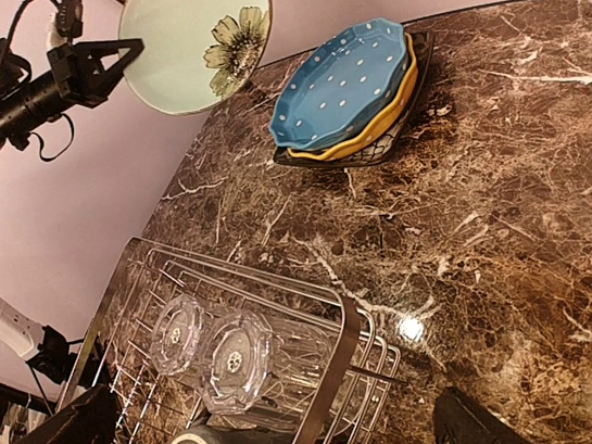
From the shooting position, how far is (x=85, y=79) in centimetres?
35.7

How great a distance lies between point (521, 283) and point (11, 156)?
90.7 centimetres

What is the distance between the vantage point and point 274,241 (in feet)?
1.433

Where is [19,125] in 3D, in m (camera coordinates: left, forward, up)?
(0.335, 0.354, 0.119)

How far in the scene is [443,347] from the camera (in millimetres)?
237

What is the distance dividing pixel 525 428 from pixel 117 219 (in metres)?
0.866

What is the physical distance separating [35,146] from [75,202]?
164 mm

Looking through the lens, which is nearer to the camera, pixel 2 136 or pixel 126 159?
pixel 2 136

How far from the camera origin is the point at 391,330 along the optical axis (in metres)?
0.274

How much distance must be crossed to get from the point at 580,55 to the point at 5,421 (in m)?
1.890

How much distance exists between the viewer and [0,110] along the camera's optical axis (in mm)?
338

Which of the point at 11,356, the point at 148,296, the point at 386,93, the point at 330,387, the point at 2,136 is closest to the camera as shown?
the point at 330,387

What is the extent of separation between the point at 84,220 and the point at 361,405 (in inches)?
29.91

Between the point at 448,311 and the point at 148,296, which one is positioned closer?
the point at 448,311

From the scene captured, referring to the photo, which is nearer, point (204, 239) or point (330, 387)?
point (330, 387)

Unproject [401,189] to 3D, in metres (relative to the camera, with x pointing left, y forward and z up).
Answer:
(-0.098, 0.336, 0.030)

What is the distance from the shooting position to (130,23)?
0.366 meters

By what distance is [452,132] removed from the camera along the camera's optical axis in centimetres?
32.0

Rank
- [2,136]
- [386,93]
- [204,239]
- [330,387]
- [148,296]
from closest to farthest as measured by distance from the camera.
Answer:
[330,387], [386,93], [2,136], [204,239], [148,296]

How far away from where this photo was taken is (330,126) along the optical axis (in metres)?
0.377

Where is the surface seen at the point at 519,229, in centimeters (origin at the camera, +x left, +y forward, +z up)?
(-16.1, 23.5, -0.5)

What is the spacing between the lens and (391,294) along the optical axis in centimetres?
29.0

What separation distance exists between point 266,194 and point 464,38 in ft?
1.050
